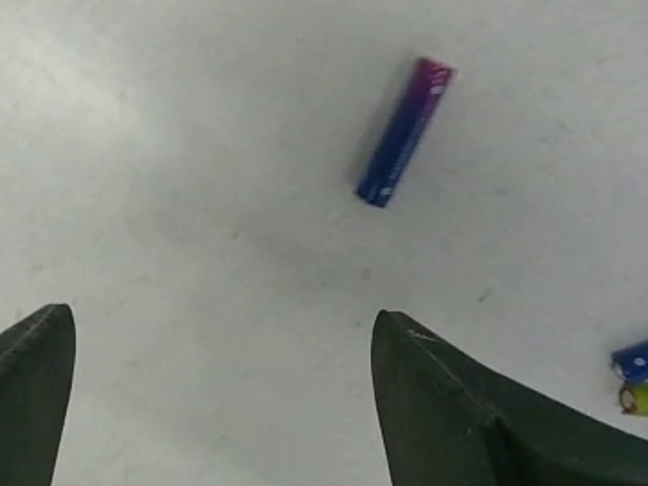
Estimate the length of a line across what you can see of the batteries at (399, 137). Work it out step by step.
True span ≈ 4.3 cm
Edges: (368, 201), (438, 61)
Span in pixels = √((438 − 368)² + (201 − 61)²) = 157 px
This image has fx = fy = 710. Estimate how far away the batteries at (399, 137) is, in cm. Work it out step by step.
Depth = focal length × true span ÷ span in pixels = 710 × 4.3 ÷ 157 = 19.4 cm
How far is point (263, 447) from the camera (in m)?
0.246
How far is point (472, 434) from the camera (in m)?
0.086
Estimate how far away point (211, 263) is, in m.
0.222
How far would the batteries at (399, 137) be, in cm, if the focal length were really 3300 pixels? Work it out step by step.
Depth = focal length × true span ÷ span in pixels = 3300 × 4.3 ÷ 157 = 90.4 cm
